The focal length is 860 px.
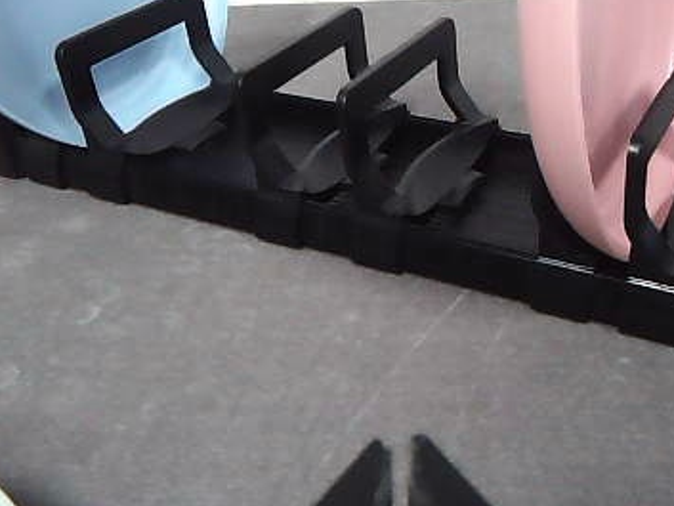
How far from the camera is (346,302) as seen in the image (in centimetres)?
35.8

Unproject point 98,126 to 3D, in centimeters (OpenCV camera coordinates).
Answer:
(-11.8, -6.3, 44.0)

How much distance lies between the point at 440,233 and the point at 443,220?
4.1 centimetres

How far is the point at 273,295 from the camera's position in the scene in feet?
1.20

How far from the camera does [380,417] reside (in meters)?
0.30

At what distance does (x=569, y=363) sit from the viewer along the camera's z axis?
0.31 meters

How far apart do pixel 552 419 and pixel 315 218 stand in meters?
0.14

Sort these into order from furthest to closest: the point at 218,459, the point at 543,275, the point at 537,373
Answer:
the point at 543,275, the point at 537,373, the point at 218,459

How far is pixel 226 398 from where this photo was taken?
1.033ft

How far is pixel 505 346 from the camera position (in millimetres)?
325

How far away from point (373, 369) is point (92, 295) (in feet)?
0.44

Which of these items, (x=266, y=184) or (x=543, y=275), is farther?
(x=266, y=184)

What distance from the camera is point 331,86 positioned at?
55.9 centimetres

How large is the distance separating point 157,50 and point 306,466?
0.30 m

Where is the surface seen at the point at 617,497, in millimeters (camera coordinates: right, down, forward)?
(86, 75, 259)

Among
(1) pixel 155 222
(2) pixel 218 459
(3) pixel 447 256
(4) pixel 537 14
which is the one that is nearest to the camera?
(4) pixel 537 14

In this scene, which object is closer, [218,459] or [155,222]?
[218,459]

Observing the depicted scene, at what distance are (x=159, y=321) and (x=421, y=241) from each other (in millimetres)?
112

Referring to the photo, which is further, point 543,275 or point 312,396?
point 543,275

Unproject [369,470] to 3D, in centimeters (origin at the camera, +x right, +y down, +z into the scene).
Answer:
(0.4, 2.8, 11.3)

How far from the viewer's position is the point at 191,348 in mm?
341

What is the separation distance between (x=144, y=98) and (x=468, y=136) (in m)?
0.19

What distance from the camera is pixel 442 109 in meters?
0.51
